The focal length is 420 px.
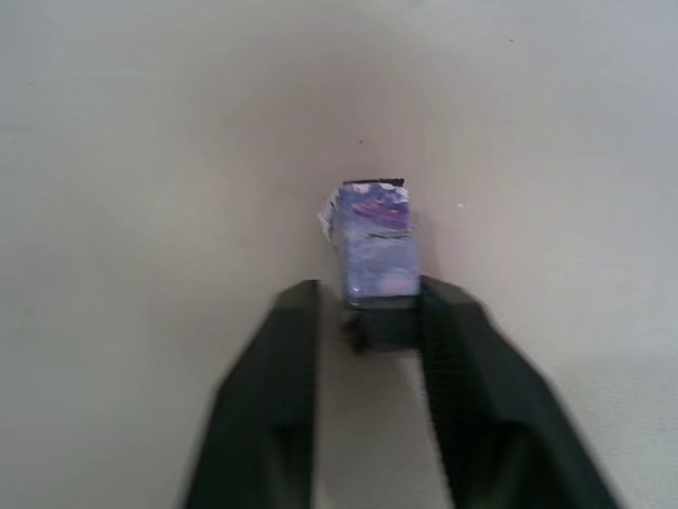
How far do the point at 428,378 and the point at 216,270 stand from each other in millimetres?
55

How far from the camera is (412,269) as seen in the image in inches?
3.53

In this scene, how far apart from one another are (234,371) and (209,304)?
0.03m

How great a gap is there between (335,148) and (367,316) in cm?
4.9

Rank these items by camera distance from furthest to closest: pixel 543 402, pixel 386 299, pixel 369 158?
pixel 369 158, pixel 386 299, pixel 543 402

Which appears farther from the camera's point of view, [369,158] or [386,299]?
[369,158]

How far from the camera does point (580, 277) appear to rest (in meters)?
0.11

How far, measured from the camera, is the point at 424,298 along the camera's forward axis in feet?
0.28

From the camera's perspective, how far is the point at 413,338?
86mm

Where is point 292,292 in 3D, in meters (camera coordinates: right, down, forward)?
(-0.009, 0.008, 0.089)

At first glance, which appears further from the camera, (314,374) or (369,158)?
(369,158)

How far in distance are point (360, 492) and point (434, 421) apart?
0.062 ft

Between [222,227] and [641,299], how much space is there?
10.9 centimetres

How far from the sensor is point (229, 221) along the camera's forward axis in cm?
10.7

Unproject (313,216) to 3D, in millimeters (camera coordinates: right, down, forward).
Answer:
(-5, -9, 109)

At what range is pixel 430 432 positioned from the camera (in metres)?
0.09

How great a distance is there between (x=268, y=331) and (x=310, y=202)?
4.5 cm

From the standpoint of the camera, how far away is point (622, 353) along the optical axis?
10.1cm

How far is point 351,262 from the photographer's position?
0.09m

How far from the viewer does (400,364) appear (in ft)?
0.32

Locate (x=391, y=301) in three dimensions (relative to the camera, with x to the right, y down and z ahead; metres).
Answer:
(0.012, 0.010, 0.088)

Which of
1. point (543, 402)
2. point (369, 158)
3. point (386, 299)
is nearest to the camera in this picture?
point (543, 402)

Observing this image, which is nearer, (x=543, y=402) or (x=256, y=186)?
(x=543, y=402)
